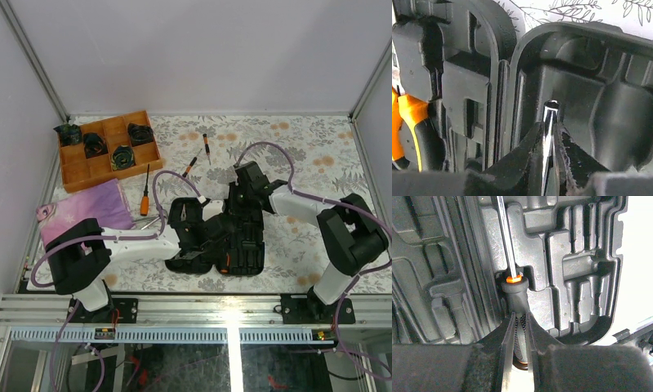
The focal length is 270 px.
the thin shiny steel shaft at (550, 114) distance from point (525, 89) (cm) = 1.9
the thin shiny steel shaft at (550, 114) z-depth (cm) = 14.4
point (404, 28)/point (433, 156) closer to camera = point (404, 28)
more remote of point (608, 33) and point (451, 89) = point (451, 89)
